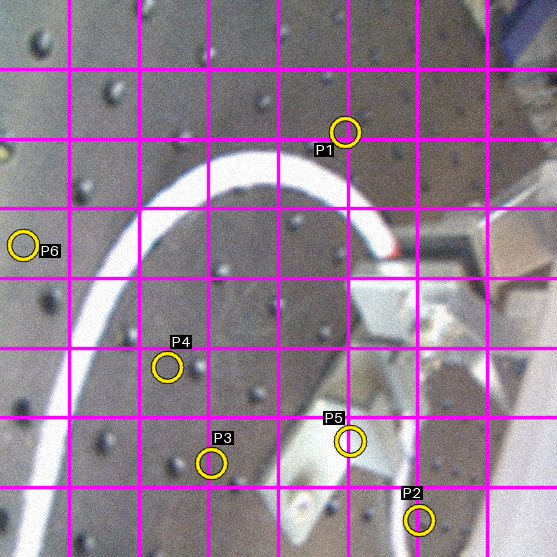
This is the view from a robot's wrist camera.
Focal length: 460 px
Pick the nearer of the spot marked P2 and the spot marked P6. spot marked P6
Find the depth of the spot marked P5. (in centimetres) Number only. 17.5
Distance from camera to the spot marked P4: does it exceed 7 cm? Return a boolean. True
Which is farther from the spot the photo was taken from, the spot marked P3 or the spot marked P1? spot marked P1
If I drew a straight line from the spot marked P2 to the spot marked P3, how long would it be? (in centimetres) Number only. 12.6
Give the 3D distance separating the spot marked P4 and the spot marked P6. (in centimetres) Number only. 5.1
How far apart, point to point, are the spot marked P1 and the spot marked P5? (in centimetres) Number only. 9.4
